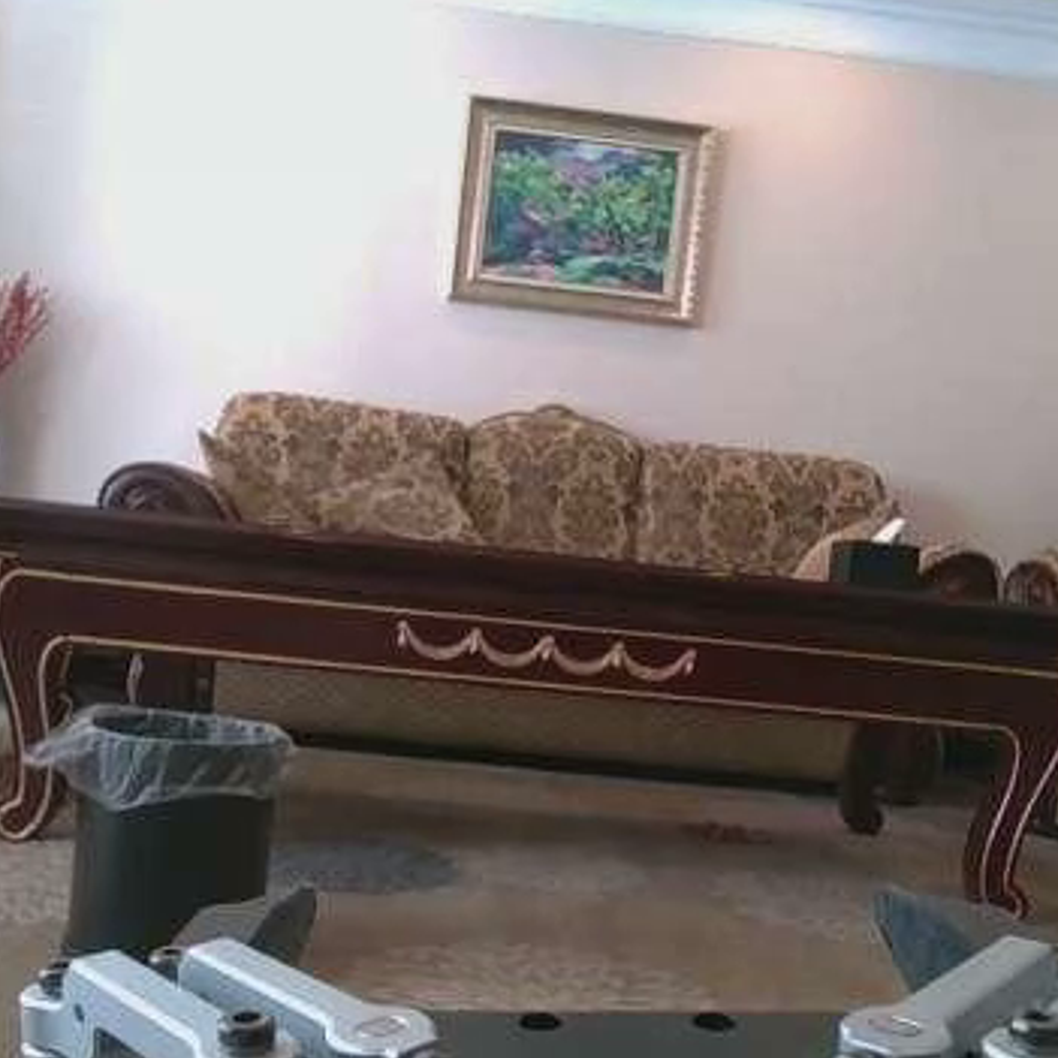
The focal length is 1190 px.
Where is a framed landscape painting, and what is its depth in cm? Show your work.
Location: (586, 206)
Opposite edges: (464, 198), (706, 225)
Size in pixels = √((706 − 464)² + (225 − 198)²) = 244 px
Physical size ≈ 78.5 cm
Distance = focal length × physical size / size in pixels = 1190 × 78.5 / 244 = 382.8 cm
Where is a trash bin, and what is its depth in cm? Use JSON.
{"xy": [176, 788], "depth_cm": 122.5}
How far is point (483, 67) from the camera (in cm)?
376.0
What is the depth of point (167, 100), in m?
3.719
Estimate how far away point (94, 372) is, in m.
3.764
